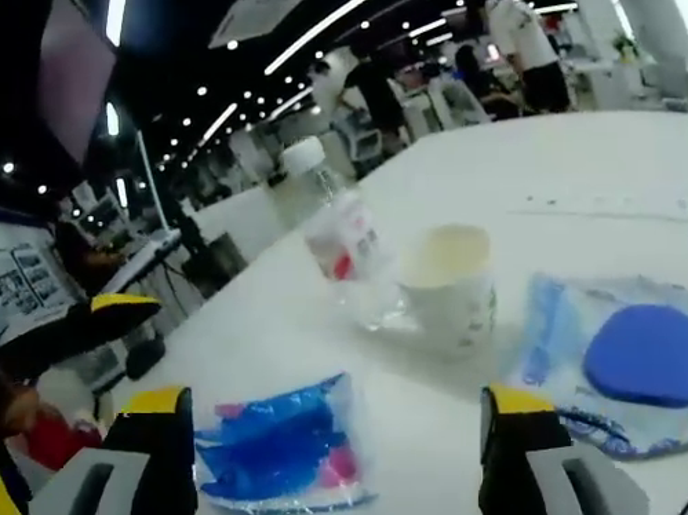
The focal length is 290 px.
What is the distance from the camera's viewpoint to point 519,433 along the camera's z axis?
69 mm

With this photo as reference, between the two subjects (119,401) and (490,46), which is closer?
(119,401)

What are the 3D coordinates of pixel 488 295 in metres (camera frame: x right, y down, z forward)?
(0.091, 0.023, 0.166)

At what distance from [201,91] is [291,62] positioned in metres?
1.609

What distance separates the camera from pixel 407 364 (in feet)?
0.699

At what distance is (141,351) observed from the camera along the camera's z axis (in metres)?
0.398

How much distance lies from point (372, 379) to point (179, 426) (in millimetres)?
167

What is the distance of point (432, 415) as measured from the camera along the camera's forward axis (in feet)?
0.543

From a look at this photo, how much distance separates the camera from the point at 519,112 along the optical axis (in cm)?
166.6

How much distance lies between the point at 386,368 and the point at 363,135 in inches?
115.68

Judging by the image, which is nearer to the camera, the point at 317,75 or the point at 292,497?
the point at 292,497

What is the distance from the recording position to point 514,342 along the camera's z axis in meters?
0.180

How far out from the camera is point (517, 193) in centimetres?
35.0

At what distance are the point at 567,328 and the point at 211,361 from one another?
1.248 ft

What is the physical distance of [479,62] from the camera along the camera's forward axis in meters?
1.743

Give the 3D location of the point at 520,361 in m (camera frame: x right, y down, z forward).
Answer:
(0.108, 0.063, 0.147)

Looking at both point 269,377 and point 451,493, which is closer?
point 451,493
